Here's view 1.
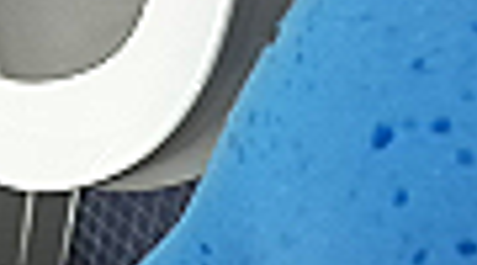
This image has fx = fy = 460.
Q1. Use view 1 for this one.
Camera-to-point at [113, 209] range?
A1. 40.3 in

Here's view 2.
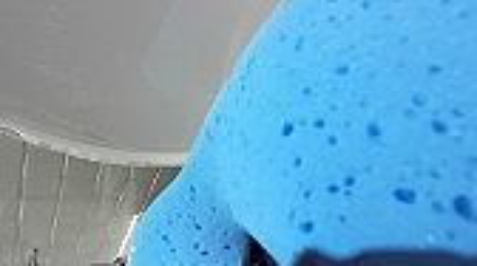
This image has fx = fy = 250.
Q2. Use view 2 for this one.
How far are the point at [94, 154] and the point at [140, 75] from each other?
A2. 4.1 in

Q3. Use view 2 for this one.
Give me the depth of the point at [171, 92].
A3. 11.6 in

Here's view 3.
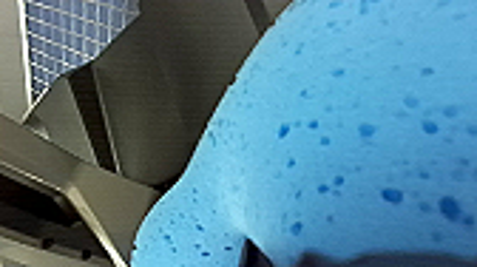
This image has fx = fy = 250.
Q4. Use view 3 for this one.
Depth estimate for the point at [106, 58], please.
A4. 15.5 in

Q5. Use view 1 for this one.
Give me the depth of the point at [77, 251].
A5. 44.9 in

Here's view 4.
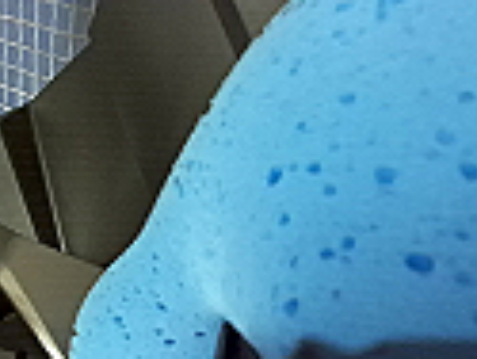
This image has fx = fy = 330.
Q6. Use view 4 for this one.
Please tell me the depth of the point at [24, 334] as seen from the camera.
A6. 7.6 in

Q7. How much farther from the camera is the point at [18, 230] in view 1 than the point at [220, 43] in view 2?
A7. 31.9 in

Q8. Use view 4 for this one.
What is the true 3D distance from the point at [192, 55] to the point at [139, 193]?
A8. 5.9 in

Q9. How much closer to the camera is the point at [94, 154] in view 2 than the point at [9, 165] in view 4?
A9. 3.8 in

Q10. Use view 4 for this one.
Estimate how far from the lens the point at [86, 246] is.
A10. 14.7 in

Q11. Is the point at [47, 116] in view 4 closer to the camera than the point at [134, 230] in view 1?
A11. yes

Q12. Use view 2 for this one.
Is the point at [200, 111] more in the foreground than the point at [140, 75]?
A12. no

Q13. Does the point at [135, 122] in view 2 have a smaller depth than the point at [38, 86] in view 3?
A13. yes

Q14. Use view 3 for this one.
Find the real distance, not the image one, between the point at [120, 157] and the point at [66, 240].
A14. 8.4 in

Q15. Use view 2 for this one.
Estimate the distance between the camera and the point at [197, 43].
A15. 10.9 in

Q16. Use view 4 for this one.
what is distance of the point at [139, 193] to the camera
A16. 13.1 in

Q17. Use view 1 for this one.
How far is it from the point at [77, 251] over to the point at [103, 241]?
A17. 4.8 in

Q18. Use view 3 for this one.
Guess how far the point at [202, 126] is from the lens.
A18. 10.7 in

